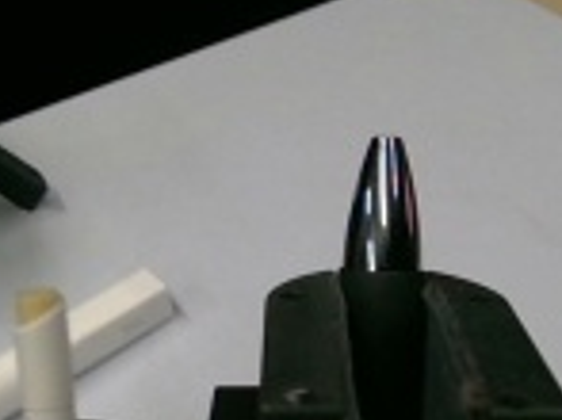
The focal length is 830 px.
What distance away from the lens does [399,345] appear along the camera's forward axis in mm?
98

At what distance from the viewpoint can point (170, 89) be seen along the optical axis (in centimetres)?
52.1

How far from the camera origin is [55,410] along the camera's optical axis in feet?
0.641

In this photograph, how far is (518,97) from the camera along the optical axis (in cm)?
47.4

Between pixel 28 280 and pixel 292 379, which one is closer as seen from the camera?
pixel 292 379

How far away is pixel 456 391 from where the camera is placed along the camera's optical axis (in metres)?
0.079

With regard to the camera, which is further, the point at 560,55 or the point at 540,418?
the point at 560,55

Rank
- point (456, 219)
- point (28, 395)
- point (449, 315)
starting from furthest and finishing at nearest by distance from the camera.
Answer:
1. point (456, 219)
2. point (28, 395)
3. point (449, 315)

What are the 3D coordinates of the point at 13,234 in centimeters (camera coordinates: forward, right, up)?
(43.0, -13.7, -1.3)

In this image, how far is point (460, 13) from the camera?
21.89 inches

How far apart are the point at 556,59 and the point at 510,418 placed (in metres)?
0.466

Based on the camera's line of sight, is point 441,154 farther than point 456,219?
Yes

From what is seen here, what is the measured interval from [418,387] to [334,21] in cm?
49.1

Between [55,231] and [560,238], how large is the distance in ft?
0.816

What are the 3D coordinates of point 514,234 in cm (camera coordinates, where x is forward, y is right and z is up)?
(38.7, 10.9, -1.2)

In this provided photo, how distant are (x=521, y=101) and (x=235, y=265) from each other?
0.195 meters

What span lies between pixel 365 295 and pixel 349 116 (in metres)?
0.384

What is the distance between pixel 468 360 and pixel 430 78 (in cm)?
43.4

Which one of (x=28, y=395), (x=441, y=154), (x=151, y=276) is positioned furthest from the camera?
(x=441, y=154)

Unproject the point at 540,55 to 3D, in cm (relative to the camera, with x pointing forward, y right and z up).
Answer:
(50.4, 15.7, 9.2)

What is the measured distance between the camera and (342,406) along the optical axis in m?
0.072

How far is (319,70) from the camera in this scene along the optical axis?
0.520m

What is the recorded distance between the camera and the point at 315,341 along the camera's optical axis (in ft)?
0.279
